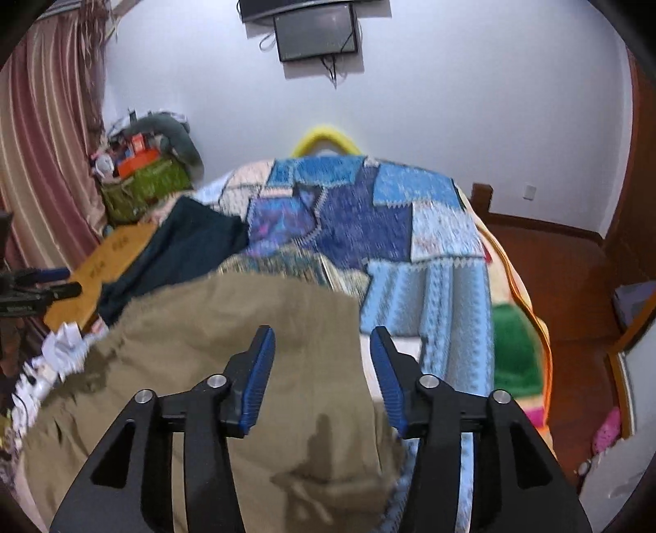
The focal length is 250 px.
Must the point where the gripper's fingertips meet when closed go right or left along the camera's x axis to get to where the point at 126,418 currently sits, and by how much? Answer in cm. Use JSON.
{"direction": "left", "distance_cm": 6.1}

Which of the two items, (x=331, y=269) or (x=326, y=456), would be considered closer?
(x=326, y=456)

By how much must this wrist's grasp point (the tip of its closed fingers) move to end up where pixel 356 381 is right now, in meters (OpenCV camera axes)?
(0.034, 0.072, 0.102)

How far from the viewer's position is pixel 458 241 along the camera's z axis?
358 millimetres

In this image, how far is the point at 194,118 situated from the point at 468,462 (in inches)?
72.98

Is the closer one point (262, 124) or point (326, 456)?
point (326, 456)

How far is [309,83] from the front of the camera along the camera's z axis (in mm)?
1049

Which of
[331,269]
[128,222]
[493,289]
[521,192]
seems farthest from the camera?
[128,222]

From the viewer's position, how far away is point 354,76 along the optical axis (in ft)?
3.213

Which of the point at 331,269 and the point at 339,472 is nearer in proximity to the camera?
the point at 339,472

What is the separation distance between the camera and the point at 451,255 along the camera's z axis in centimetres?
34.6

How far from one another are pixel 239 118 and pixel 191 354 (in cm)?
146.2

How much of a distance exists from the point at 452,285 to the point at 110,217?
80.16 inches

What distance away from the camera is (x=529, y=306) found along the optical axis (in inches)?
9.55

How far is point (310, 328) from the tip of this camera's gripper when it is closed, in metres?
0.178

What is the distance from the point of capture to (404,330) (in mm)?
297

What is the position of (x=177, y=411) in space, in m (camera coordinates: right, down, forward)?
(-0.046, 0.045, 0.063)

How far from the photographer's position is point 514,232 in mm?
1253

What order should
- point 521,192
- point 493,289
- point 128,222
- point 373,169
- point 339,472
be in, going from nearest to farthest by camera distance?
point 339,472, point 493,289, point 373,169, point 521,192, point 128,222

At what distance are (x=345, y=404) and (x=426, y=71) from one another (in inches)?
53.89

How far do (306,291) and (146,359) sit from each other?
21.9cm

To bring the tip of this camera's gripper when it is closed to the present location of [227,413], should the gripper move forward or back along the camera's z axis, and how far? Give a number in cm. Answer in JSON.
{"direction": "back", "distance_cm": 6.6}

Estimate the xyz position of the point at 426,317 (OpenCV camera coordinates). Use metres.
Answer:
(0.132, 0.057, 0.297)

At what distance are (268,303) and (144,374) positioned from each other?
0.546 feet

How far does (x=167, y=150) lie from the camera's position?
127.7cm

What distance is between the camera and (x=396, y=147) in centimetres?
119.9

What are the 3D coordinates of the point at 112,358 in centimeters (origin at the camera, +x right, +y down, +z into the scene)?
(-25.4, 10.6, 21.8)
